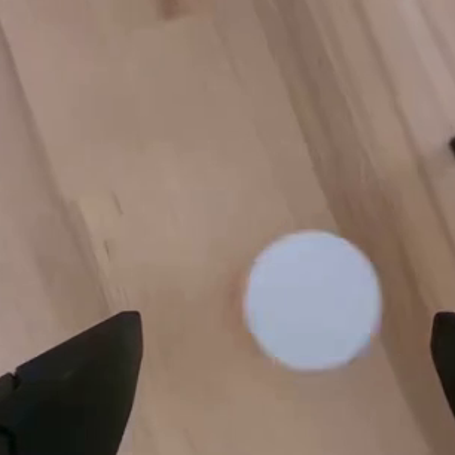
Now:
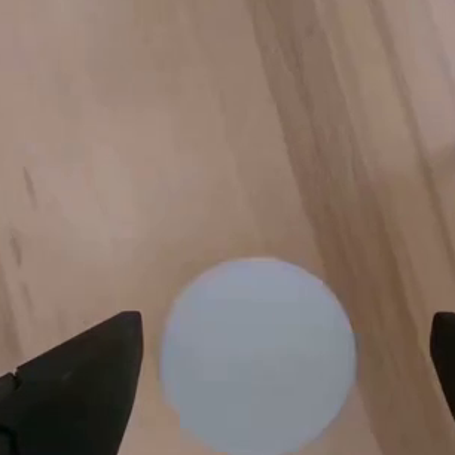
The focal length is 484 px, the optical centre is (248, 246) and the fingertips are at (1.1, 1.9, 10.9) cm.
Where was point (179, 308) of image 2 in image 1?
[253, 283]
